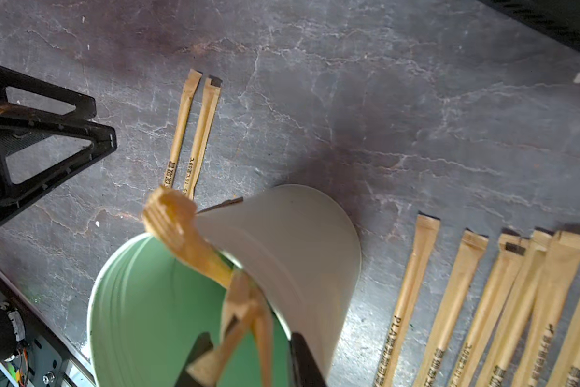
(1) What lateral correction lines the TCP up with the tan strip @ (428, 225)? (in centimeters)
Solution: The side offset from the fingertips to the tan strip @ (428, 225) works out to 12.2 centimeters to the right.
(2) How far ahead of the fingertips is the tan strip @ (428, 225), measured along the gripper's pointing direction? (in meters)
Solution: The forward distance from the fingertips along the approach axis to the tan strip @ (428, 225) is 0.127 meters.
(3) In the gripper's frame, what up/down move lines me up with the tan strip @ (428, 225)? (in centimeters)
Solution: For the arm to point straight at the tan strip @ (428, 225), its up/down shift in the tool frame is 4.7 centimeters down.
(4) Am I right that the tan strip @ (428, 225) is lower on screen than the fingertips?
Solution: No.
